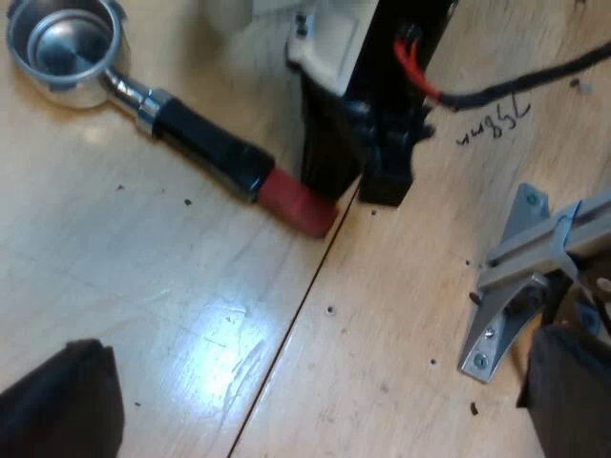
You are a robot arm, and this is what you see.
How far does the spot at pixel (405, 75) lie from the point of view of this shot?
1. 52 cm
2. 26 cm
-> 2
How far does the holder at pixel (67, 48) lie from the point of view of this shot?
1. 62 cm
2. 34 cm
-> 2
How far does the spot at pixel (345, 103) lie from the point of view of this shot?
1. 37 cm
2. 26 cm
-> 2
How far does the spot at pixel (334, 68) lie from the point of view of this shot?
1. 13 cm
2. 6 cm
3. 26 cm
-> 3
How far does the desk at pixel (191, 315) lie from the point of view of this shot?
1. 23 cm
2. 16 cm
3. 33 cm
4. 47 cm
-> 3
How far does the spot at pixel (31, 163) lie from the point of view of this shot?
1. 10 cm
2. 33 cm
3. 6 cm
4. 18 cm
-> 2
